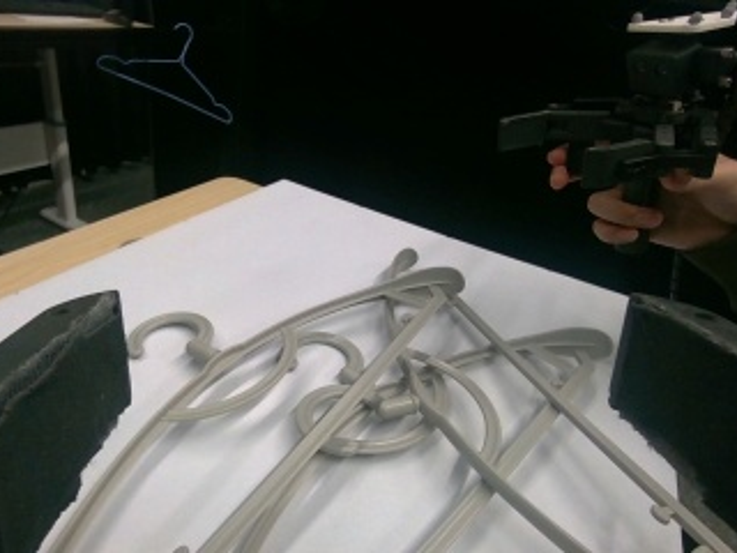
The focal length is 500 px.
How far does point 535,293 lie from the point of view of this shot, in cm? Around 54.5 centimetres.
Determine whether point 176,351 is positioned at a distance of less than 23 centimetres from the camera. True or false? False.
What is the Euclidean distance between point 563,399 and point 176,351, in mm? The distance is about 292 millimetres.
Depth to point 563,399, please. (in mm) Its depth is about 379 millimetres.
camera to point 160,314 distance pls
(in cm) The depth is 40.6 centimetres.
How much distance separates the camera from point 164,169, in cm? Approximately 165.7 centimetres.
